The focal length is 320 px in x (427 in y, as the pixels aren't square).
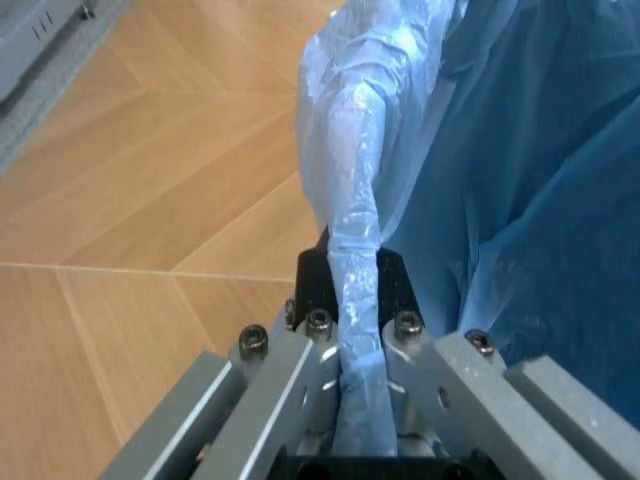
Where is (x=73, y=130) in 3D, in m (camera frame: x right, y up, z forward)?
(-0.565, 0.193, 0.737)

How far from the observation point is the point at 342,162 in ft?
0.34

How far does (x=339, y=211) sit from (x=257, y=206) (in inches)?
20.98

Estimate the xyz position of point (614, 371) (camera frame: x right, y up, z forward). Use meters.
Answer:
(0.189, -0.062, 0.203)

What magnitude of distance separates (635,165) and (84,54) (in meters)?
1.17

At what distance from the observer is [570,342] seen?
0.22m

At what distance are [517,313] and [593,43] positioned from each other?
14.5 centimetres

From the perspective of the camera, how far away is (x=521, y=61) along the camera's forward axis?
18.0 centimetres

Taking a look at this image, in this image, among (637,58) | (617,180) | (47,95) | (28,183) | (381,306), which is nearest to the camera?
(381,306)

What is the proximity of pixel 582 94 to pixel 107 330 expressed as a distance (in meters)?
0.59

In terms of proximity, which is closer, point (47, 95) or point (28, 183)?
point (28, 183)

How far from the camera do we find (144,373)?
1.512ft

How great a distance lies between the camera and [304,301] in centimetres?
10.5

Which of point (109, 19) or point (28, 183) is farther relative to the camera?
point (109, 19)

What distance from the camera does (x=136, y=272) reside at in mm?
545

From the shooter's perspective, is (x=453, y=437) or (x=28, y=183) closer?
(x=453, y=437)

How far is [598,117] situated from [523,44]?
0.05 m

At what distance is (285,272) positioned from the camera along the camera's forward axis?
0.54m

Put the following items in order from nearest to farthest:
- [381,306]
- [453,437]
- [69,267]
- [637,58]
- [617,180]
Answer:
[453,437] < [381,306] < [637,58] < [617,180] < [69,267]

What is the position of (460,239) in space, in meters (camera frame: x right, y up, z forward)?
(0.114, 0.001, 0.256)

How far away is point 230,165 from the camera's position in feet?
2.22

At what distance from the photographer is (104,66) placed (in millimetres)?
873

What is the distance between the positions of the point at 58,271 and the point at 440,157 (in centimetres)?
62.8
